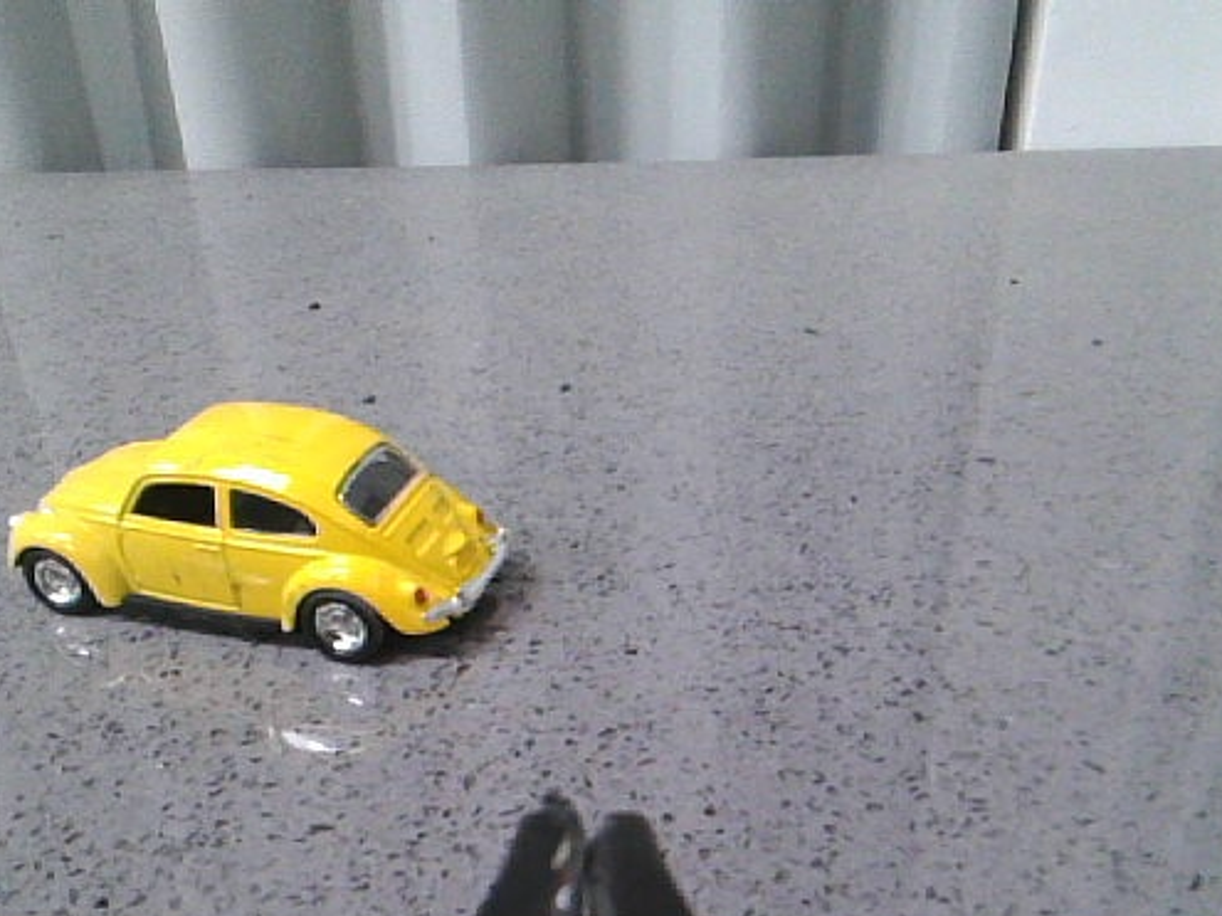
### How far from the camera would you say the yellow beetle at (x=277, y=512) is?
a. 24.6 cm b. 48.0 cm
a

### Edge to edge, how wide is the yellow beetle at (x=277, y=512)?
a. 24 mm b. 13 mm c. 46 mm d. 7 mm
c

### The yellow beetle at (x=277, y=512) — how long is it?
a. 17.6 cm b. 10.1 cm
b

